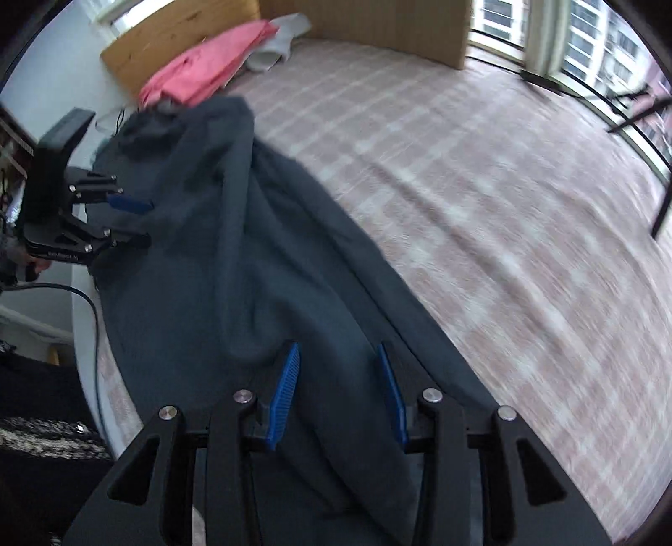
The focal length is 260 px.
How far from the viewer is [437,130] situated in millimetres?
185

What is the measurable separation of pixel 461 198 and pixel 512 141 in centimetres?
10.0

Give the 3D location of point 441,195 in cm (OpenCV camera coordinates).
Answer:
(7.2, -5.8, 16.2)

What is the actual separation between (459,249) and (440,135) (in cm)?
10.9

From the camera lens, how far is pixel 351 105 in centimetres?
21.4

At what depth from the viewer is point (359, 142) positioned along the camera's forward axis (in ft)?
0.630

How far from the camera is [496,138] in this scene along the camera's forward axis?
17.2 centimetres

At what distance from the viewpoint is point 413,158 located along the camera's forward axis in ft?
0.581

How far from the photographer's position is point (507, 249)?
0.463ft

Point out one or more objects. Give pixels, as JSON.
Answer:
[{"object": "dark garment", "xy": [235, 261]}, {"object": "wooden headboard", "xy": [167, 33]}]

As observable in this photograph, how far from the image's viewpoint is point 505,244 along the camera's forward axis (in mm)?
143

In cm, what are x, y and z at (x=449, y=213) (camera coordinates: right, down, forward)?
(7.5, -4.4, 15.7)

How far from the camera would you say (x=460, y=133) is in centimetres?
18.0

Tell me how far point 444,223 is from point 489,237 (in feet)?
0.104
